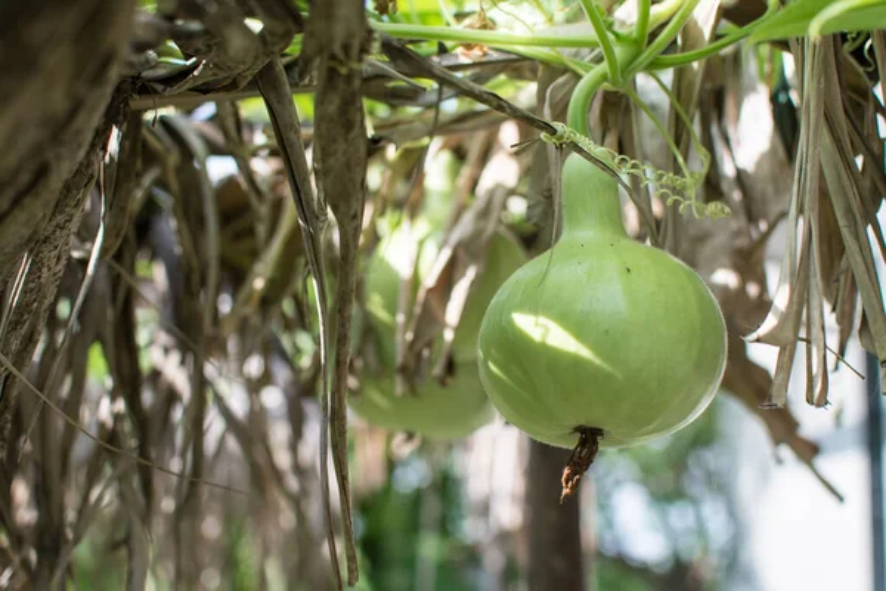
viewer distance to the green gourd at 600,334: 914 millimetres
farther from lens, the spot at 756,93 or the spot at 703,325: The spot at 756,93
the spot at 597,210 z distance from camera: 1012 millimetres
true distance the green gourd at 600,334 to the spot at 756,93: 479 millimetres
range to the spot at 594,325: 916 millimetres
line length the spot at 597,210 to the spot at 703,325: 122 millimetres
